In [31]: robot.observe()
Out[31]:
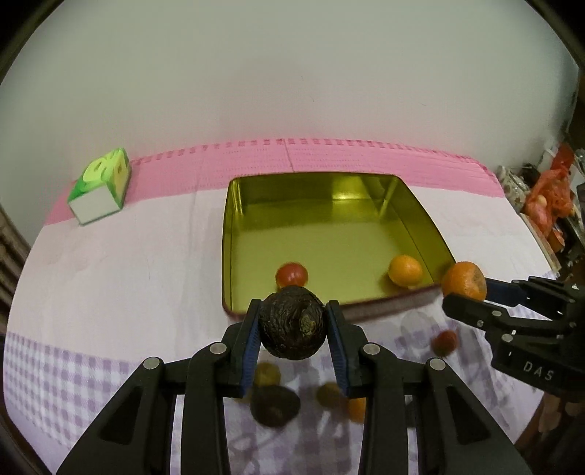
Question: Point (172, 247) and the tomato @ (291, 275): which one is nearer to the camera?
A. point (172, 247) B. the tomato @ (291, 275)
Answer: B.

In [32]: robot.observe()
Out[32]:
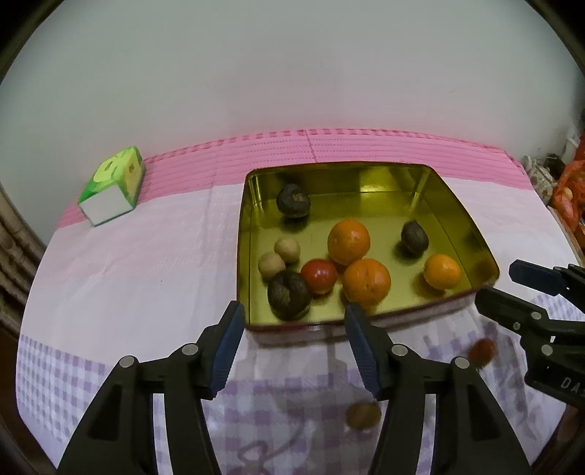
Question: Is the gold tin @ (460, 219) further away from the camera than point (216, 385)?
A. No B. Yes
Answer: B.

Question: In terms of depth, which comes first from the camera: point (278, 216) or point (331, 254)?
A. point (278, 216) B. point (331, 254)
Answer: B.

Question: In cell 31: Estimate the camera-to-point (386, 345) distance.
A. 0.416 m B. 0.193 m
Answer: B.

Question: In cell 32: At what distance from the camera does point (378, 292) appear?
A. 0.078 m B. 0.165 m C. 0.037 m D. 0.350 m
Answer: B.

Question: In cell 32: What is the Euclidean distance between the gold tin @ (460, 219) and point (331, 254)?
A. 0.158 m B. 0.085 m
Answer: A.

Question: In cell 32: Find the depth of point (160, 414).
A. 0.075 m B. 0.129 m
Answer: B.

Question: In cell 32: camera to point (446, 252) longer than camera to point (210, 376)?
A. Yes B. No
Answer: A.

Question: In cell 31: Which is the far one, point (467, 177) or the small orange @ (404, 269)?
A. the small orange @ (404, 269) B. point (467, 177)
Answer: B.

